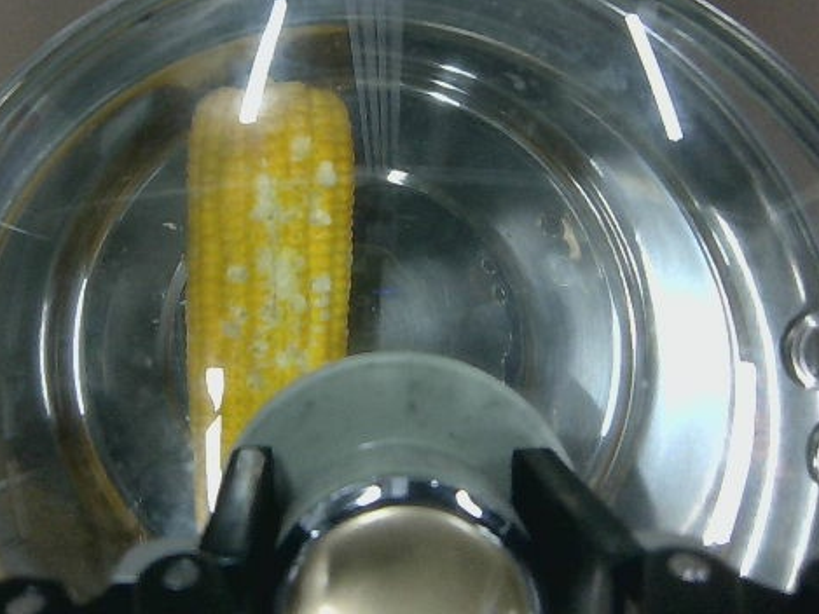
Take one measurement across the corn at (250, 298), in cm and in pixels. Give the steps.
Real span ~ 4.7 cm
Endpoints: (187, 298), (348, 298)
Span in pixels = 348 - 187 = 161 px
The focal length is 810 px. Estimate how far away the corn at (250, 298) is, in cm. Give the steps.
Distance = focal length * real span / span in pixels = 810 * 4.7 / 161 = 23.6 cm
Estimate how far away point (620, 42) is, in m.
0.20
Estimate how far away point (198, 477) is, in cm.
24.0
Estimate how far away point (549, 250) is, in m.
0.26
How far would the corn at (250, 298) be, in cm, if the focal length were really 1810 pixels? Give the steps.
Distance = focal length * real span / span in pixels = 1810 * 4.7 / 161 = 52.8 cm
